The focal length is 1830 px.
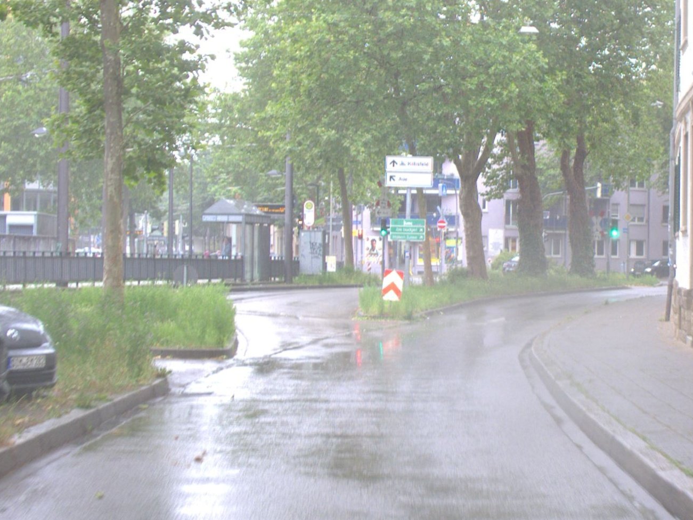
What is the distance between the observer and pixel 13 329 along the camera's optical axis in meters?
13.9

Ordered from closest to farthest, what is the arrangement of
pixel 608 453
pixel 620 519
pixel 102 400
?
pixel 620 519, pixel 608 453, pixel 102 400

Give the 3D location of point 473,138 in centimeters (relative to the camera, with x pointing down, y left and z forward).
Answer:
(-374, -392, 5626)

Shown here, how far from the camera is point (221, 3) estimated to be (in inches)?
1205

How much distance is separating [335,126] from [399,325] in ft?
21.7

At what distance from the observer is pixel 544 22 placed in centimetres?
5590

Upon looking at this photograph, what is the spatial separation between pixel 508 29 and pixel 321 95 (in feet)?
20.2

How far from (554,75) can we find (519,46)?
8.43ft

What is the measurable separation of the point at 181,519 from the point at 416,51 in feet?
150

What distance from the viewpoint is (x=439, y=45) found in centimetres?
5442

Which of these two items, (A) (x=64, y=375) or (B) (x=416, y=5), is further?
(B) (x=416, y=5)

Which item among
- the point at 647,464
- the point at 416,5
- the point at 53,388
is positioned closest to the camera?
the point at 647,464

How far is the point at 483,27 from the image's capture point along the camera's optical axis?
55674mm

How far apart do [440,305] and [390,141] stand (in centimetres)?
846

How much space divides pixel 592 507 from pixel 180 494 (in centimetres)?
237

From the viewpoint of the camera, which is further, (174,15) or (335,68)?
(335,68)

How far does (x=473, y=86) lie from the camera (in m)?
56.0

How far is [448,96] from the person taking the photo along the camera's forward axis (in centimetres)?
5582

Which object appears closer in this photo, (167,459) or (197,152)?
(167,459)

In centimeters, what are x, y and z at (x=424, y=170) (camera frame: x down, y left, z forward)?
(-255, -225, 5220)

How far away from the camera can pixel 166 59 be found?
3219cm

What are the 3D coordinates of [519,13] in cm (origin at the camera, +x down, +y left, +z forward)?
(-845, -597, 6287)

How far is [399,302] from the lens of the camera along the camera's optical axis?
171 feet
